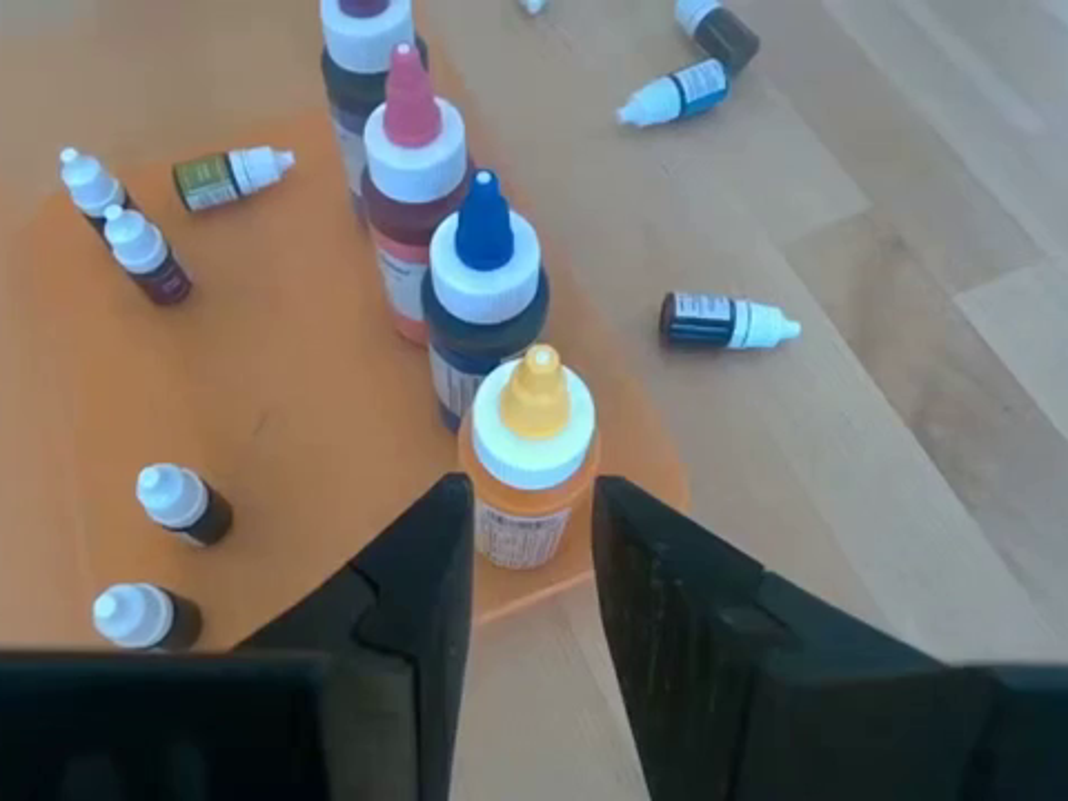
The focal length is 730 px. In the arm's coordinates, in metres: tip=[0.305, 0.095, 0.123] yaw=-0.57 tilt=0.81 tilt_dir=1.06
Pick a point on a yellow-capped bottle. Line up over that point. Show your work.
Yellow-capped bottle: at (530, 457)
Going straight down, the gripper lands at: (527, 643)
Error right in the image ≈ 0.001 m
Error up in the image ≈ 0.027 m
Image right, in the arm's axes = (cos(yaw), sin(yaw)) = (cos(-0.57), sin(-0.57)) = (0.842, -0.540)
Image up, in the arm's axes = (-sin(yaw), cos(yaw)) = (0.540, 0.842)
Move = error right * image right + error up * image up = 0.001 * (0.842, -0.540) + 0.027 * (0.540, 0.842) = (0.015, 0.022) m
New position = tip + move = (0.305, 0.095) + (0.015, 0.022) = (0.320, 0.117) m
Distance to move = sqrt(0.015^2 + 0.022^2) = 0.027 m
Lined up to begin with (within 0.02 m)? 0.027 >= 0.02, so no
